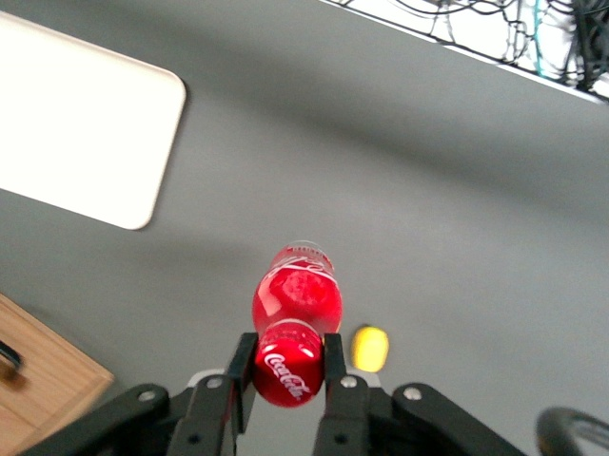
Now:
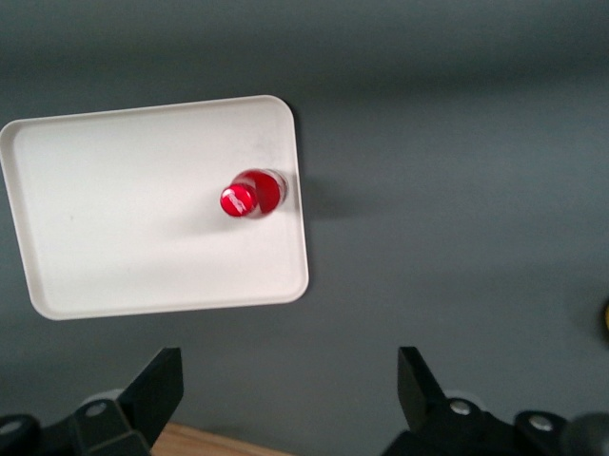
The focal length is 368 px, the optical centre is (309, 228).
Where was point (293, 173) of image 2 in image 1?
[169, 135]
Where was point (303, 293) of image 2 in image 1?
[141, 226]
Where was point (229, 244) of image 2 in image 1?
[100, 166]
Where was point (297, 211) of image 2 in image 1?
[160, 164]
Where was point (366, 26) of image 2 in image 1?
[263, 56]
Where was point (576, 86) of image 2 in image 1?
[390, 163]
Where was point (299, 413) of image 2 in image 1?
[100, 320]
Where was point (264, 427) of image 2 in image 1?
[68, 320]
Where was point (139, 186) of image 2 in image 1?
[49, 93]
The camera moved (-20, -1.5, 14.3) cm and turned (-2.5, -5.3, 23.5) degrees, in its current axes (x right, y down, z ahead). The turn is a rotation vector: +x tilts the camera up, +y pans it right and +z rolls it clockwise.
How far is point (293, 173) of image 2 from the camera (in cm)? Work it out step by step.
Same point in image 1: (169, 135)
Lens distortion: small
Corrected for the turn = (169, 135) rotated by (2.5, 5.3, -23.5) degrees = (177, 177)
Parallax in x = 177 − 293 = -116 px
Pixels from centre = 177 − 309 = -132 px
Depth = (focal length × move right − pixels from centre × move ahead) ÷ parallax = (368 × (-20) − (-132) × 14.3) ÷ (-116) = (-7360 − (-1887.6)) ÷ (-116) = -5472.4 ÷ (-116) = 47.2 cm
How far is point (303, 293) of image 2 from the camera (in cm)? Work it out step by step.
Same point in image 1: (141, 226)
Lens distortion: small
Corrected for the turn = (141, 226) rotated by (2.5, 5.3, -23.5) degrees = (189, 269)
Parallax in x = 189 − 303 = -114 px
Pixels from centre = 189 − 309 = -120 px
Depth = (focal length × move right − pixels from centre × move ahead) ÷ parallax = (368 × (-20) − (-120) × 14.3) ÷ (-114) = (-7360 − (-1716)) ÷ (-114) = -5644 ÷ (-114) = 49.5 cm
